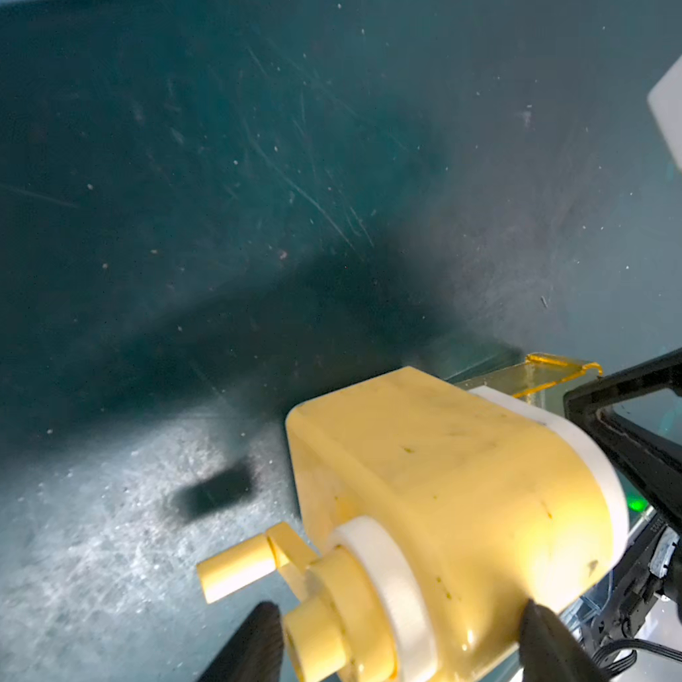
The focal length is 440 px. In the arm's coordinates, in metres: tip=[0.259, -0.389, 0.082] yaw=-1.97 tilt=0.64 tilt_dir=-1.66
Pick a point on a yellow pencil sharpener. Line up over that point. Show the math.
Yellow pencil sharpener: at (434, 489)
Going straight down, the gripper lands at: (404, 633)
Gap right in the image ≈ 0.010 m
Gap up in the image ≈ 0.028 m
Image right, in the arm's axes = (cos(yaw), sin(yaw)) = (cos(-1.97), sin(-1.97)) = (-0.389, -0.921)
Image up, in the arm's axes = (-sin(yaw), cos(yaw)) = (0.921, -0.389)
Move = gap right · image right + gap up · image up = 0.010 · (-0.389, -0.921) + 0.028 · (0.921, -0.389) = (0.022, -0.020) m
Target = tip + move = (0.259, -0.389) + (0.022, -0.020) = (0.281, -0.409) m
Distance to move = √(0.022² + (-0.020)²) = 0.030 m
Lined up already (within 0.02 m)? 0.030 ≥ 0.02, so no
